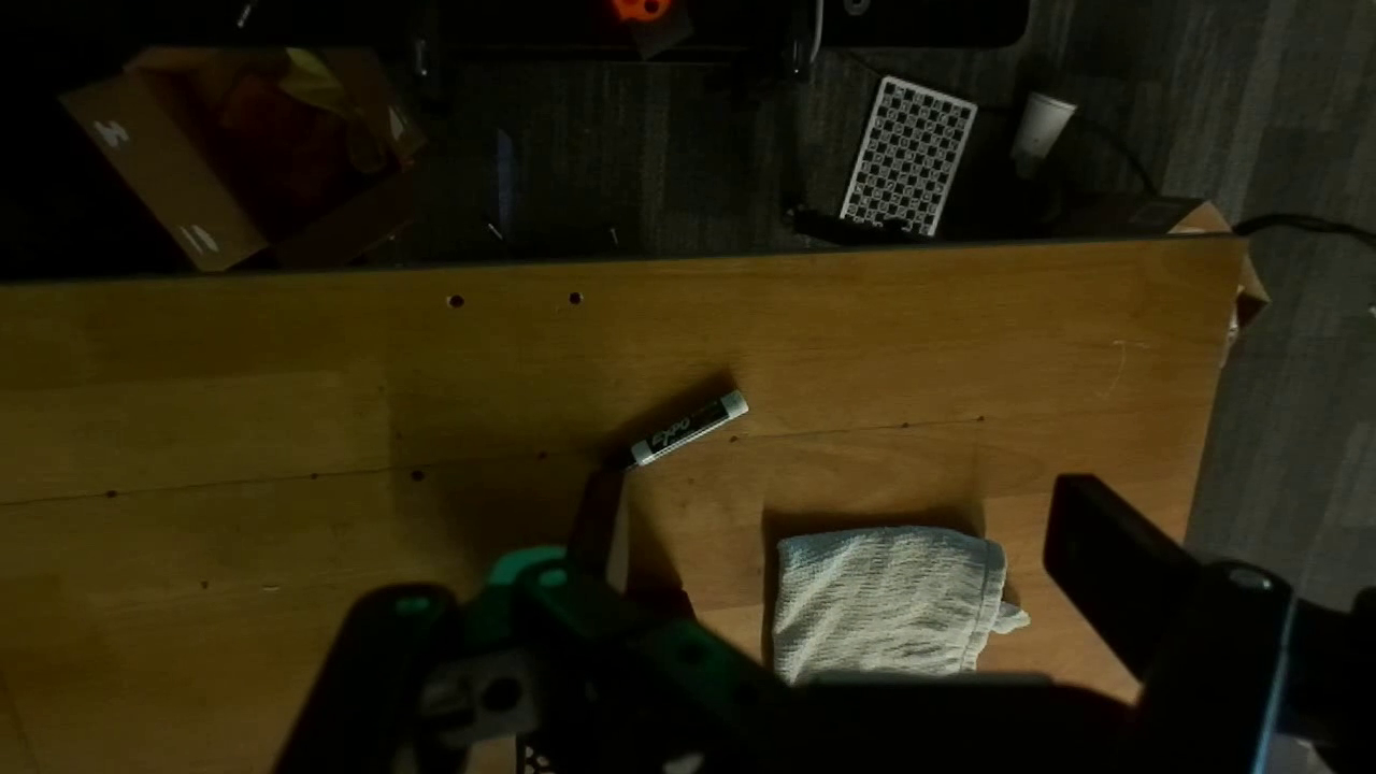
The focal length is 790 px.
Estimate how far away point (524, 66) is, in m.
1.308
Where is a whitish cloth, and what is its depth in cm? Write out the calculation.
Location: (890, 605)
Edge pixels: (776, 608), (1001, 597)
Size in pixels = sqrt((1001 - 776)^2 + (608 - 597)^2) = 225 px
Physical size: about 19.3 cm
Depth = focal length * physical size / size in pixels = 790 * 19.3 / 225 = 67.8 cm
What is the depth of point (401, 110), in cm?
110.8
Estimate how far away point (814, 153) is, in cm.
146.3
